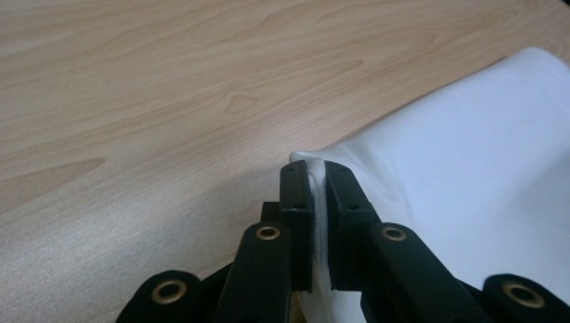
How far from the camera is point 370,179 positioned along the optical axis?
0.143m

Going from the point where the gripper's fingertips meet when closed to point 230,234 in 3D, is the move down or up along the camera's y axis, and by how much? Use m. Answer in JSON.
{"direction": "down", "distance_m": 0.026}

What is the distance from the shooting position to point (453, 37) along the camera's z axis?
0.267 m

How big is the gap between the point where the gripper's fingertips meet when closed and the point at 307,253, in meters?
0.041

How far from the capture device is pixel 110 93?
0.147m

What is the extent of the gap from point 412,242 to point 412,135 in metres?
0.125

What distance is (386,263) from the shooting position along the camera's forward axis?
5.9cm

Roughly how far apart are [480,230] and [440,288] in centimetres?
12.8

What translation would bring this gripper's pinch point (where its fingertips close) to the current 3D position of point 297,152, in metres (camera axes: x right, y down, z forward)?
(-0.003, -0.011, 0.040)

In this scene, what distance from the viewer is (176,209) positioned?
0.419 ft

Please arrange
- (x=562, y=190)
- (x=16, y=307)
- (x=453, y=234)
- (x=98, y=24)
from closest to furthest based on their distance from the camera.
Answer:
(x=16, y=307)
(x=453, y=234)
(x=98, y=24)
(x=562, y=190)

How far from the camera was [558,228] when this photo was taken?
0.173 m

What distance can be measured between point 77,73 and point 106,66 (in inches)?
0.56

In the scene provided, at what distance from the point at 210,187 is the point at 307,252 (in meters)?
0.073

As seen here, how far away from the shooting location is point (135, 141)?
138mm

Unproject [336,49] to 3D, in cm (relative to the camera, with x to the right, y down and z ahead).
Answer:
(3.9, -8.2, 21.2)

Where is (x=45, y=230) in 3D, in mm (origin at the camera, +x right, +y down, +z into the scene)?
(-92, 27, 111)

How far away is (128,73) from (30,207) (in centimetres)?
8.0

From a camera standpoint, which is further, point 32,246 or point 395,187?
point 395,187

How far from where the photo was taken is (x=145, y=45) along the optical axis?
169mm

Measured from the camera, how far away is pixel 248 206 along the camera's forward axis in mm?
136

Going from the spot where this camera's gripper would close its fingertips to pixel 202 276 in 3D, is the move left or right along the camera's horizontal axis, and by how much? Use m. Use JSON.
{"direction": "left", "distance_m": 0.043}

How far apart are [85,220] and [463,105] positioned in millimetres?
236

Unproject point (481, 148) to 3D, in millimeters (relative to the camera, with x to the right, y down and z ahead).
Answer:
(130, -8, 190)

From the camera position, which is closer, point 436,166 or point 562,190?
point 436,166

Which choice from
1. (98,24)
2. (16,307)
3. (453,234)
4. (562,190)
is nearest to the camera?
(16,307)
